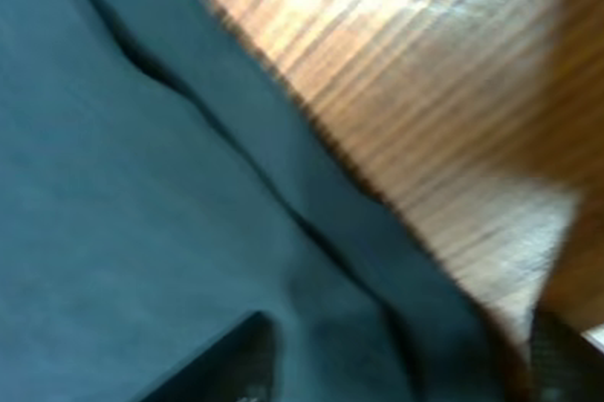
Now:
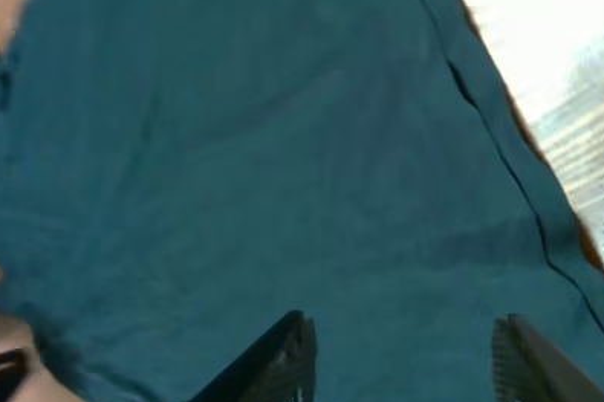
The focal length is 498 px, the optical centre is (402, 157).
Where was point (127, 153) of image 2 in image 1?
out of view
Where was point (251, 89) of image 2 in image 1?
out of view
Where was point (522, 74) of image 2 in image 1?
out of view
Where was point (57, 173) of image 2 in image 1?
out of view
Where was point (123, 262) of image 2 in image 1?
out of view
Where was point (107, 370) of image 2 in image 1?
out of view
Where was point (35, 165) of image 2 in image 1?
out of view
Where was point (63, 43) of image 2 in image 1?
out of view
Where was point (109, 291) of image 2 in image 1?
out of view
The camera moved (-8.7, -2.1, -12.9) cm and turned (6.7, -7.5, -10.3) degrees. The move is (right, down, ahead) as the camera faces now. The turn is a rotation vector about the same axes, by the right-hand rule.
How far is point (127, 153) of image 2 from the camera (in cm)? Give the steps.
In image 1: out of view, so can't triangulate
Estimated depth ≈ 34.9 cm
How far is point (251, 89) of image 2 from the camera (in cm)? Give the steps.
In image 1: out of view, so can't triangulate
Estimated depth ≈ 27.9 cm
